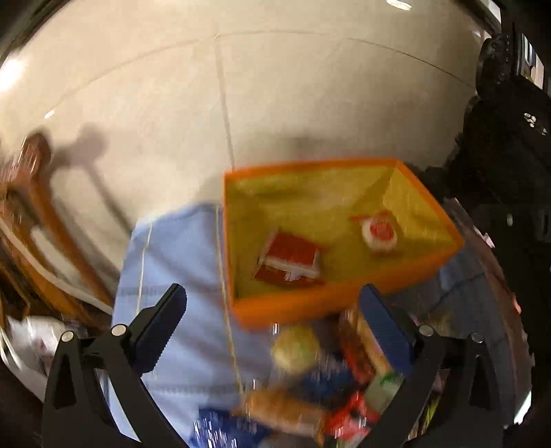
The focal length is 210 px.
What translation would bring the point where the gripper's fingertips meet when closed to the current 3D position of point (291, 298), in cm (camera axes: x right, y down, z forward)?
(1.9, 3.2, 6.0)

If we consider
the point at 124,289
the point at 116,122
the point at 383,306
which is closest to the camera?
the point at 383,306

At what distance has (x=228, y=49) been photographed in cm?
21.5

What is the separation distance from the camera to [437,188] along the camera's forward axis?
0.34m

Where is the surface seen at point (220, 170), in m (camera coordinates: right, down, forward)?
(-0.096, -0.106, 0.375)

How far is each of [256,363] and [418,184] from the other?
1.273ft

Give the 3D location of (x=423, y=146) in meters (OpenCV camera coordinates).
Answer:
(0.346, -0.184, 0.367)

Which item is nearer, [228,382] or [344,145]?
[228,382]

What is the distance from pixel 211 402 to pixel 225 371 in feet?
0.17

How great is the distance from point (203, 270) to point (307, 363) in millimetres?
222

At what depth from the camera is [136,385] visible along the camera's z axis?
38 millimetres

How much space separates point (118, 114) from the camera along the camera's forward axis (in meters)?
0.25

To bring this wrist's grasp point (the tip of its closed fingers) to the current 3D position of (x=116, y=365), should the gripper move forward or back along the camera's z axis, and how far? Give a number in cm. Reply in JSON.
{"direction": "back", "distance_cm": 8.8}

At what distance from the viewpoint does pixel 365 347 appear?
213 mm

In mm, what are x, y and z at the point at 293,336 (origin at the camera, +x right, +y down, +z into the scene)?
(27, 131, 231)

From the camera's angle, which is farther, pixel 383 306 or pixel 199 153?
pixel 199 153

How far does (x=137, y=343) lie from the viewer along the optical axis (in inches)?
2.30

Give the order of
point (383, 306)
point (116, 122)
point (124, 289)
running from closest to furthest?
point (383, 306) → point (116, 122) → point (124, 289)

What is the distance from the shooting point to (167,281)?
1.057 ft

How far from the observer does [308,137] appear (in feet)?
1.13

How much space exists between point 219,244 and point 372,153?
35.0 centimetres

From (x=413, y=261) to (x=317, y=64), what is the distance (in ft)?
0.99

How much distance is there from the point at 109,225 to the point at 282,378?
1.702 ft

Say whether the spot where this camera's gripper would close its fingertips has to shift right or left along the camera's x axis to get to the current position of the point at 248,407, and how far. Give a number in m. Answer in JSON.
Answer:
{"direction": "left", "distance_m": 0.023}

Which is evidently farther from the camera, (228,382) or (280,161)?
(280,161)

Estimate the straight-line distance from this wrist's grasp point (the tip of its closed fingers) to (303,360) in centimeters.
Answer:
14.2

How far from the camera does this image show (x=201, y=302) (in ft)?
0.98
